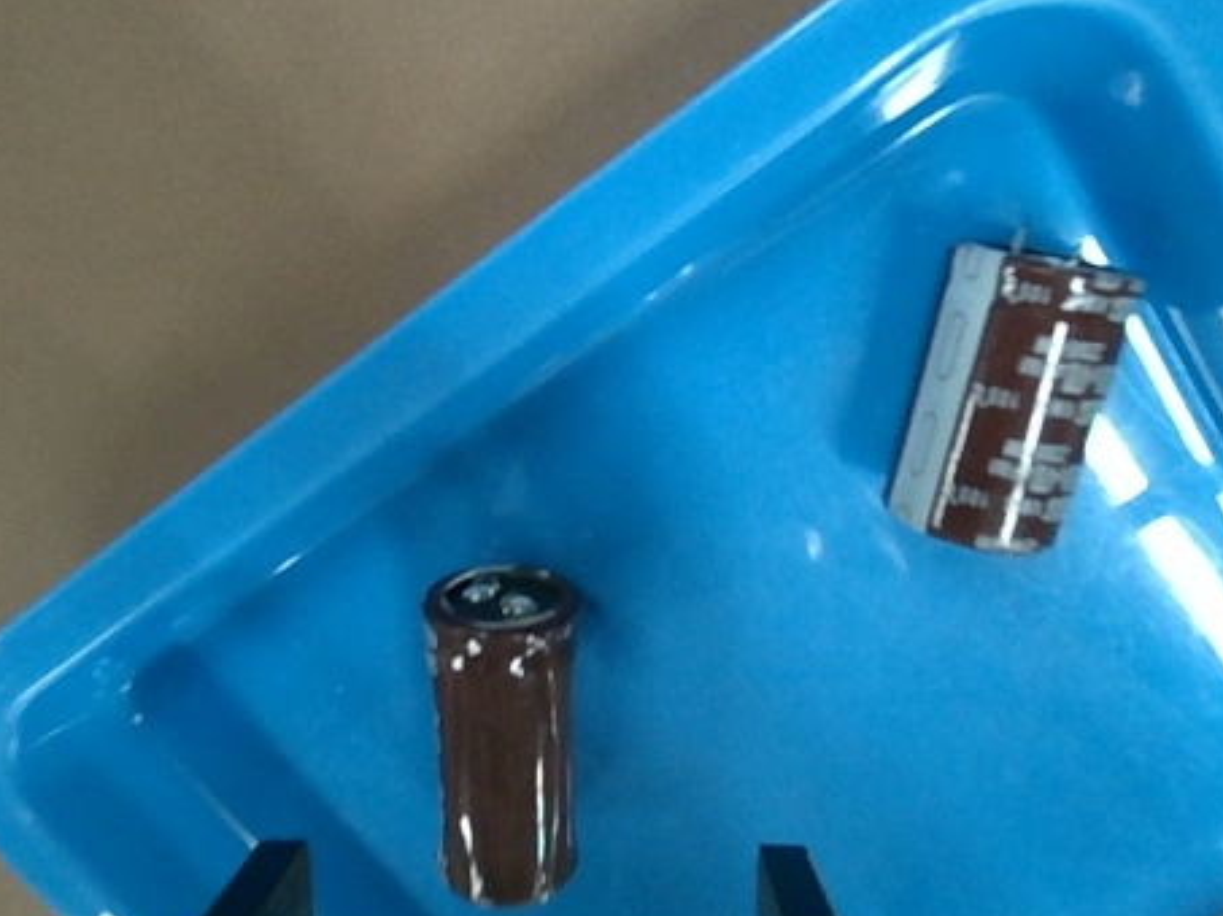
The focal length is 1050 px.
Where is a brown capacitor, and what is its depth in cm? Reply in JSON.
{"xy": [508, 730], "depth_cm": 19.1}
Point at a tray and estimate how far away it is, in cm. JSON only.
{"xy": [538, 271], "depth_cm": 15.9}
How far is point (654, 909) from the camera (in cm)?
23.6
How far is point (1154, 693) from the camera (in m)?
0.205
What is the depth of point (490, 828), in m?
0.199
